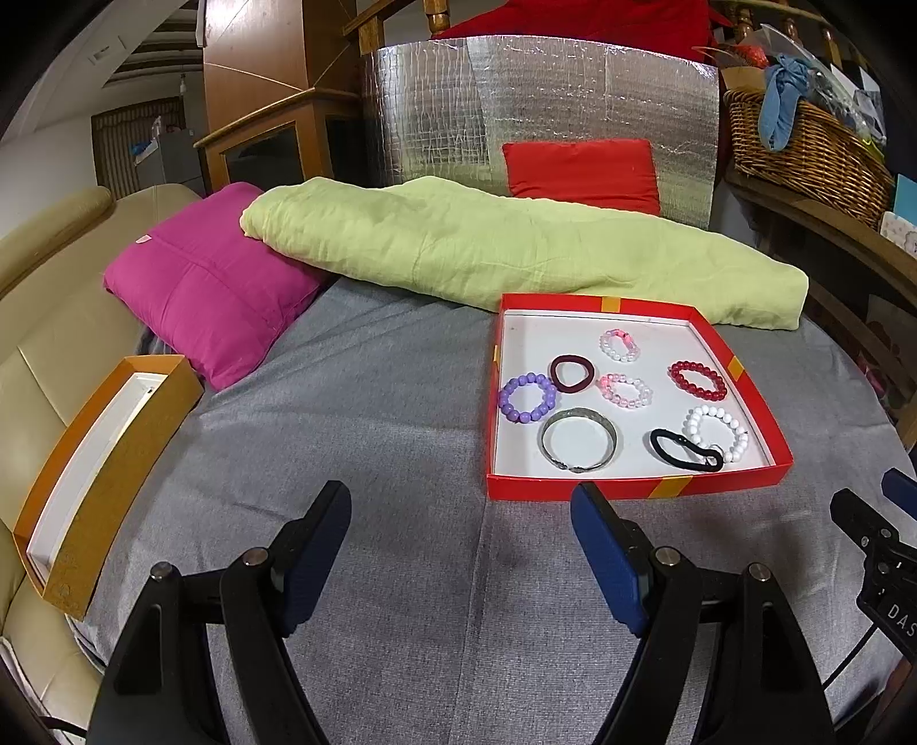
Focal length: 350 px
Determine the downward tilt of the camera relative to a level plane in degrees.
38°
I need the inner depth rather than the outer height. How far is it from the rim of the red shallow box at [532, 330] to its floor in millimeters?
23 mm
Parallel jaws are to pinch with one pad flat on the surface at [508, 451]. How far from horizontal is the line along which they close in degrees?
89°
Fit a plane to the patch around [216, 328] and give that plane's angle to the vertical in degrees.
48°
